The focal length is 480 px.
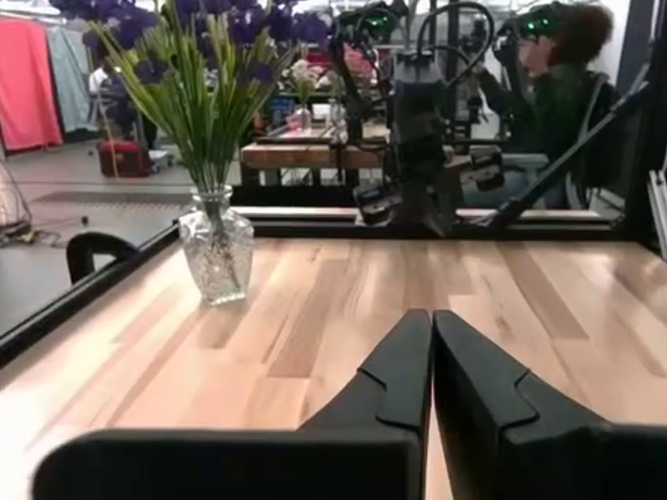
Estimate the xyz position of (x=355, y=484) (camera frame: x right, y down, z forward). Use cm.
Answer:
(0.2, 1.8, 3.6)

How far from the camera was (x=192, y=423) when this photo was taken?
1.223ft

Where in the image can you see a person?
(566, 84)

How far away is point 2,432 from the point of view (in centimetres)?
37.8

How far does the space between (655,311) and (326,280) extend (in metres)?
0.39

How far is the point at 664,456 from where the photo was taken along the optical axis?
3.3 centimetres

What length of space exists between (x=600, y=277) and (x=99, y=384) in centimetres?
56.6

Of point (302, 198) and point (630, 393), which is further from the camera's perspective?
point (302, 198)

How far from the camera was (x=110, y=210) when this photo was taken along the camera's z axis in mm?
4351

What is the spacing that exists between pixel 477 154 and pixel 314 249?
28.8cm

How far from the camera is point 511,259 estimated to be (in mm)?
660

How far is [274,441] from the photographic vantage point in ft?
0.12

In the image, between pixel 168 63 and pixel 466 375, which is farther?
pixel 168 63

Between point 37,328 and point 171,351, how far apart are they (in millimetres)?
146

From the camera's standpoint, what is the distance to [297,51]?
0.47 metres

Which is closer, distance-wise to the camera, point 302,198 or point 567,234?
point 567,234

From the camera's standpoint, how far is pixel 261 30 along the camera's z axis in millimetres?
445

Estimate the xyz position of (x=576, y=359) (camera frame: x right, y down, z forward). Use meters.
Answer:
(0.223, 0.101, 0.418)
